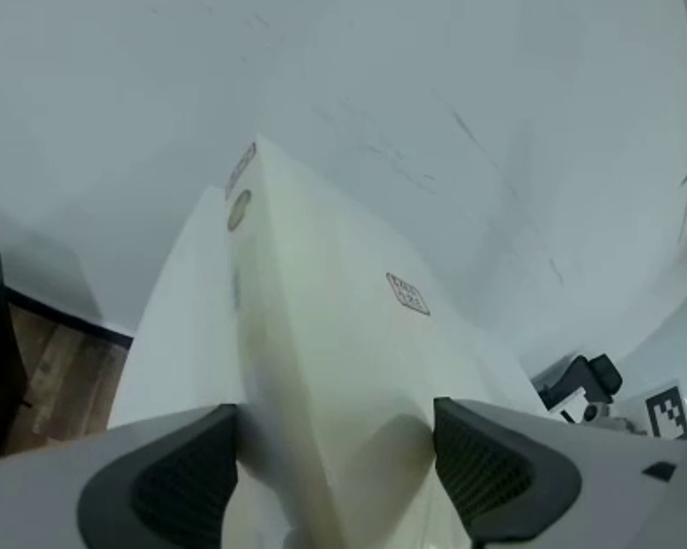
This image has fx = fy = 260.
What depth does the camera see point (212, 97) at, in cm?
About 38.2 centimeters from the camera.
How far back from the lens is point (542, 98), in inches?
That's 18.5 inches.
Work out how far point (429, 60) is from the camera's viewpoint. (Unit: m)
It's 0.404 meters away.
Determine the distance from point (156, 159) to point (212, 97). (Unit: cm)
Around 16.5 centimeters.
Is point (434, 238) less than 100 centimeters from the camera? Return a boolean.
true
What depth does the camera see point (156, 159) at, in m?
Maybe 0.424 meters.
